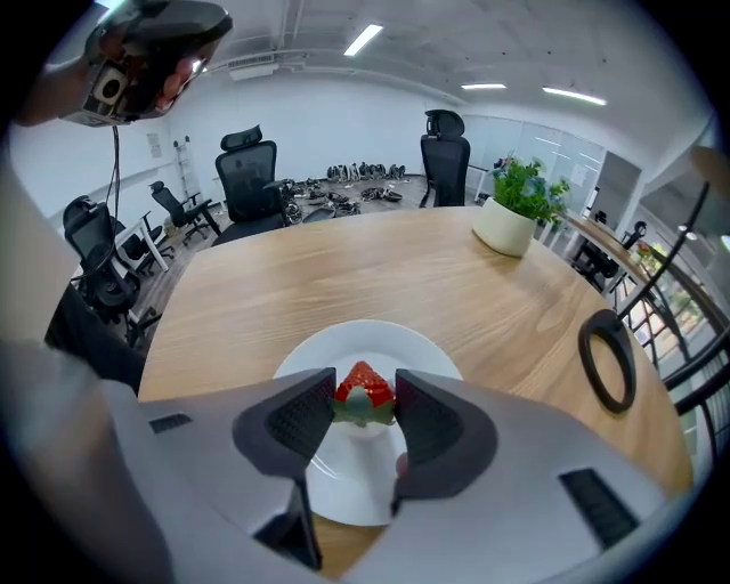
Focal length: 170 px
1. Tell me if the red strawberry at column 362, row 387 is nearer to the camera than 4 centimeters. (Y/N)
N.
2. Determine whether the spot at column 351, row 188 is located at a distance greater than 600 centimeters from the camera. (Y/N)
N.
3. Report the point-to-point distance between the red strawberry at column 362, row 387 and the spot at column 298, row 397.
4.2 centimeters.
4. the spot at column 455, row 211 vs the spot at column 381, row 152, which is further away
The spot at column 381, row 152.
5. At what distance from the camera does the spot at column 365, row 276 appear?
22.1 centimeters.
